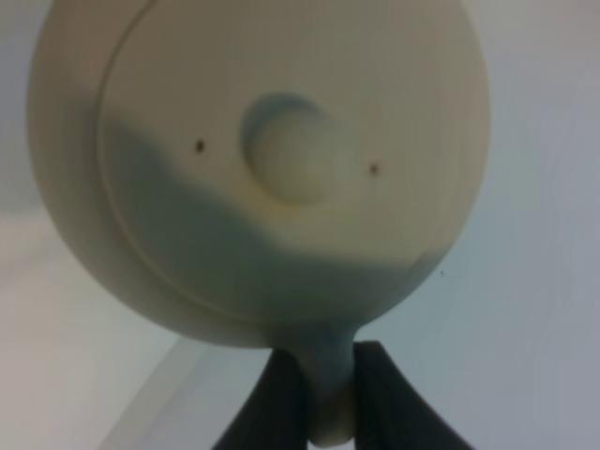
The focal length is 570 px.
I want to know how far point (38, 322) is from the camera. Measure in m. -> 0.257
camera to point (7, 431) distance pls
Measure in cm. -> 30.1
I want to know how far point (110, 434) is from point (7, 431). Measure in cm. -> 6.6
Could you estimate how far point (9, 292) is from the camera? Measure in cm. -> 23.6
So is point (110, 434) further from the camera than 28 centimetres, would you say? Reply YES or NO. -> YES
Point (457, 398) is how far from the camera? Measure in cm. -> 31.4
